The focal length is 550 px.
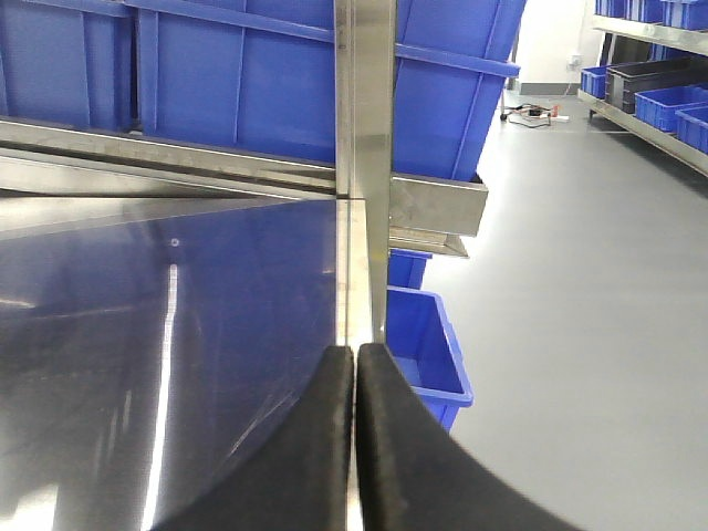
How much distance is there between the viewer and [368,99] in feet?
1.967

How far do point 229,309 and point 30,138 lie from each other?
420mm

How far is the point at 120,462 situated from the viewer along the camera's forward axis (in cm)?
28.2

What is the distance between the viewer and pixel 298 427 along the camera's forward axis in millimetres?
83

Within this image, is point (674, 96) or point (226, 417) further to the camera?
point (674, 96)

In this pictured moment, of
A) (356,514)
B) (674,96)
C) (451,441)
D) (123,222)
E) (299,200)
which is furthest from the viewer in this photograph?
(674,96)

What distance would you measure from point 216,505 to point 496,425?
1.460m

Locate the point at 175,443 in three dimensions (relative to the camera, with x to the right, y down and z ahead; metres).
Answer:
(-0.096, 0.105, 0.295)

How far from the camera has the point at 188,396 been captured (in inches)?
12.87

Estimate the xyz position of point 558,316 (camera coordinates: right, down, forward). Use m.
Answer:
(0.689, 0.233, 1.863)

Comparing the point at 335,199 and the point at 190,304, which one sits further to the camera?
the point at 335,199

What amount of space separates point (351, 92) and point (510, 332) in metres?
1.357

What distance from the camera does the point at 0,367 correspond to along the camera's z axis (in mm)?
350

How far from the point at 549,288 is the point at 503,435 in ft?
2.677

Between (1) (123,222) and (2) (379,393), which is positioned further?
(1) (123,222)

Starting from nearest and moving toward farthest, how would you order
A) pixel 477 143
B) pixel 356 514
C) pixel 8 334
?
pixel 356 514
pixel 8 334
pixel 477 143

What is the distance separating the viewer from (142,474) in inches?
10.91

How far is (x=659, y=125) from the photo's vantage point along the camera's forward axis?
322.3cm

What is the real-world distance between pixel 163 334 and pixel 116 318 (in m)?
0.045

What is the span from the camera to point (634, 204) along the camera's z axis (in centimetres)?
276.0

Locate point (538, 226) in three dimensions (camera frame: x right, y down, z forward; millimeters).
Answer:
(851, -102, 2544)

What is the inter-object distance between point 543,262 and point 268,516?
7.536 feet

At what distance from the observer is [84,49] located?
65.8 cm
